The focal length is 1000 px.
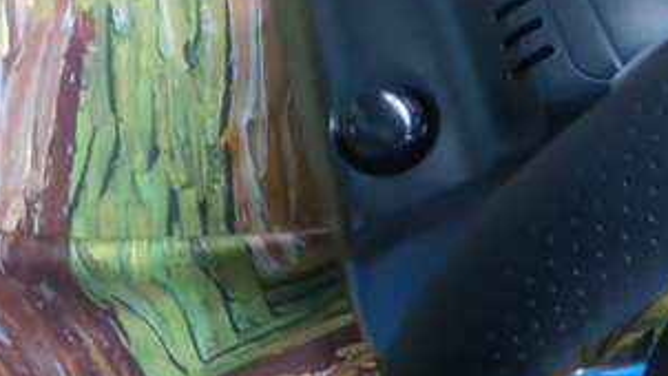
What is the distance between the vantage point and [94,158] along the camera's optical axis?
41.6 centimetres

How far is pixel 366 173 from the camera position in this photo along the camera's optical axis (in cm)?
29.8

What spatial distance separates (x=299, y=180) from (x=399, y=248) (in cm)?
12.7

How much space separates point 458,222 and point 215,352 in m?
0.170

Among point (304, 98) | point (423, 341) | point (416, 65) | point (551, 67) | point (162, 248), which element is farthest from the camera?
point (162, 248)

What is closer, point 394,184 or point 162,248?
point 394,184

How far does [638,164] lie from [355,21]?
0.160m

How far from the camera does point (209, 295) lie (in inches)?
16.10

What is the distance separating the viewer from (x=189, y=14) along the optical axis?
0.408 meters

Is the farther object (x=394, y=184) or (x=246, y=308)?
(x=246, y=308)

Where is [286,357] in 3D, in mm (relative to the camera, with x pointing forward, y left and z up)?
(420, 19, -70)

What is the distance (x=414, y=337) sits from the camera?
0.550ft

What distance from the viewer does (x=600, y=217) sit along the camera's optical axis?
0.175 meters

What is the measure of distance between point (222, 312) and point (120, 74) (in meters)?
0.104

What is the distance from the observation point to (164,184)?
41.7 cm

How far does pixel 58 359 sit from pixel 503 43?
0.236 m

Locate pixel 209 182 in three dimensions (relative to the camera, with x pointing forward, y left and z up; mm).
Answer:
(417, 51, 2)

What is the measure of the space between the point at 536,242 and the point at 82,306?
0.264 meters

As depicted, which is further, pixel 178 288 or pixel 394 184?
pixel 178 288

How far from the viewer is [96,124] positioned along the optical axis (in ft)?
1.360

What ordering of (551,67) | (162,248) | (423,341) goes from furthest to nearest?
(162,248) > (551,67) > (423,341)

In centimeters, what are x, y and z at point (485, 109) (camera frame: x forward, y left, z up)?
(28.0, -4.3, 2.2)

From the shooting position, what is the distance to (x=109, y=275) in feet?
1.286
